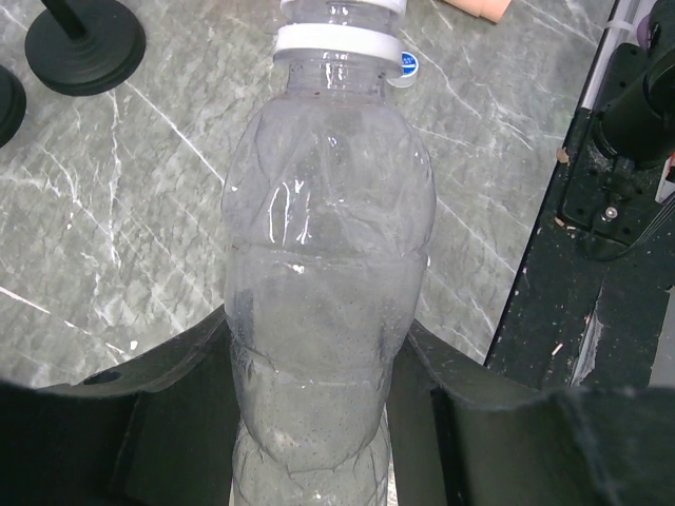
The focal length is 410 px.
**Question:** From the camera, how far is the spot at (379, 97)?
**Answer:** Around 9.5 cm

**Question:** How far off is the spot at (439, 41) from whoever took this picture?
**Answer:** Around 40.5 cm

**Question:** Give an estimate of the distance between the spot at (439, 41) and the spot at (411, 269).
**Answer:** Around 39.0 cm

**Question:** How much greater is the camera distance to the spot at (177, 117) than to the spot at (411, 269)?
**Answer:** Around 29.1 cm

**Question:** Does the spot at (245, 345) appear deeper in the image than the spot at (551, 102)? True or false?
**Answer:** False

